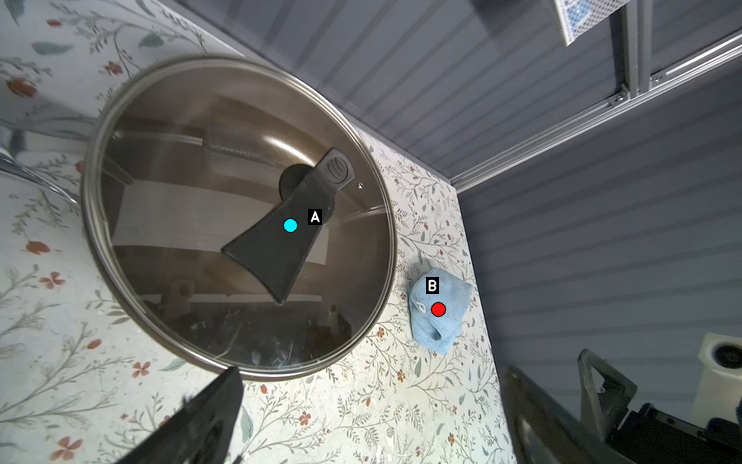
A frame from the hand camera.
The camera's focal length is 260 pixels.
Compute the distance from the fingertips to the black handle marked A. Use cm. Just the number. 10.5
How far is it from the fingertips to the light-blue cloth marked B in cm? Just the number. 37.4
